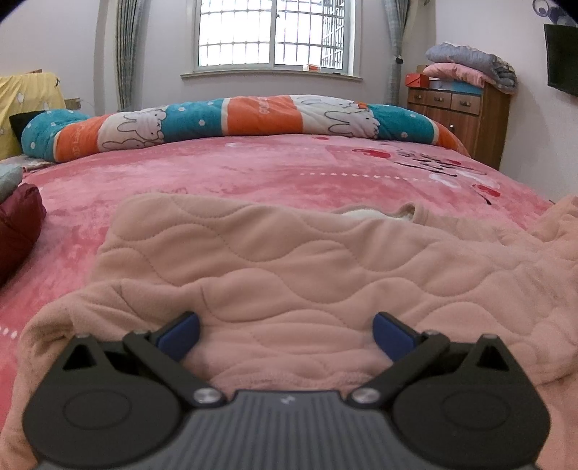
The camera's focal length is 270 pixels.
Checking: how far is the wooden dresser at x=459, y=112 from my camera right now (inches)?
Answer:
46.7 inches
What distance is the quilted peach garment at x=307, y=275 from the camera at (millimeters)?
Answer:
146 millimeters
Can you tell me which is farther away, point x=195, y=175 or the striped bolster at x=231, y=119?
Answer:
the striped bolster at x=231, y=119
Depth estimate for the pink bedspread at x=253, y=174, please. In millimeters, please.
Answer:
375 millimeters
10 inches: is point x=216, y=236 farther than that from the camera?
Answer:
no
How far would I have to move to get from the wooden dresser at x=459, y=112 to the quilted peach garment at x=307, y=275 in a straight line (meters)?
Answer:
1.670 meters
